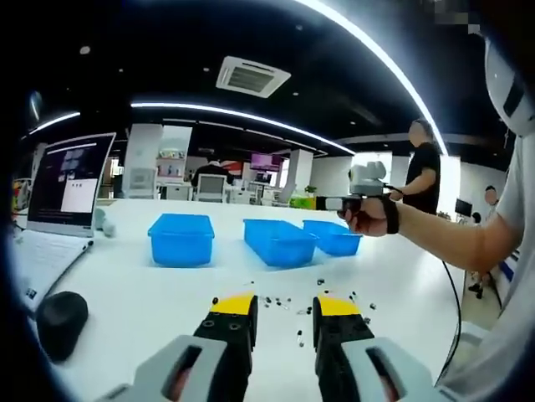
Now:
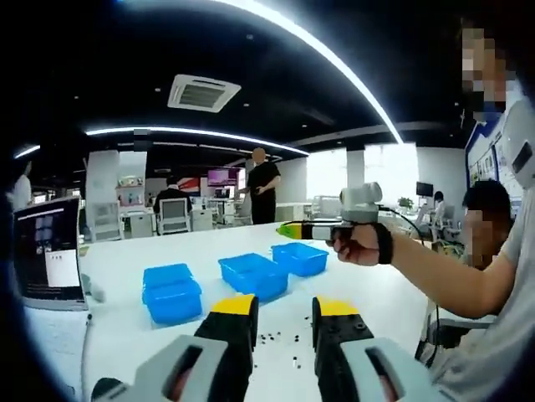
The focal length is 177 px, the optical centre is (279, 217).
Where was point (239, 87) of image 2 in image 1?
[289, 75]
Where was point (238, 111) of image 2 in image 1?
[287, 100]
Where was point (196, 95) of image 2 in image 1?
[244, 78]
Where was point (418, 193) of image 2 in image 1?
[457, 210]
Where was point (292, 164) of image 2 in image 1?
[337, 161]
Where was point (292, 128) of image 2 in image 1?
[340, 124]
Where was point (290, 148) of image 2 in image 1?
[336, 145]
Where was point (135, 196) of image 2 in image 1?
[174, 169]
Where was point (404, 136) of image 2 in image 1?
[449, 149]
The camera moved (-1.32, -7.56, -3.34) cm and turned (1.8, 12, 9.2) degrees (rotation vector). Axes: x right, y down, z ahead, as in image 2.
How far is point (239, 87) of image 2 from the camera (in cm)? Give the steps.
Match in image 1: (289, 75)
Lens distortion: too large to triangulate
Depth by eye ≈ 185.2 cm
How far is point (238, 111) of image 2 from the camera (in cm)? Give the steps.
Match in image 1: (287, 100)
Lens distortion: too large to triangulate
Depth by eye ≈ 279.5 cm
